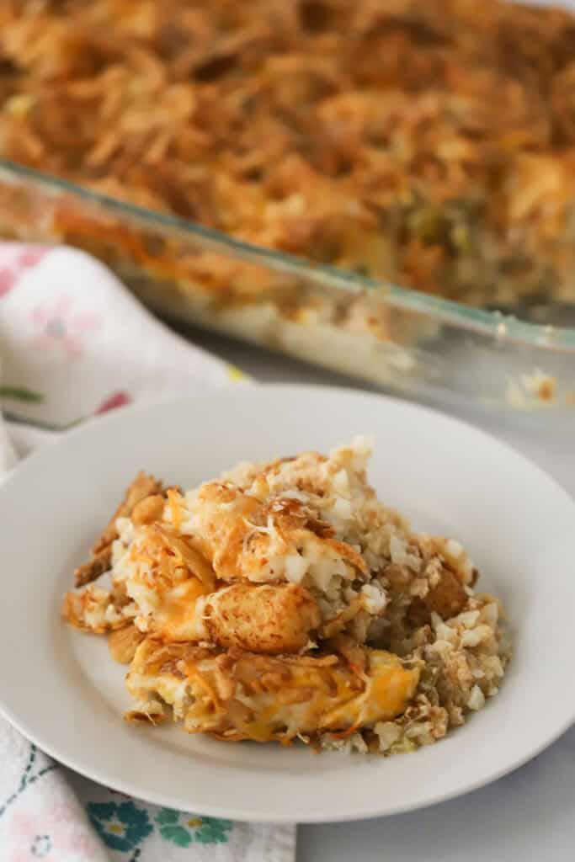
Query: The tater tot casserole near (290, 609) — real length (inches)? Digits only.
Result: 4.4
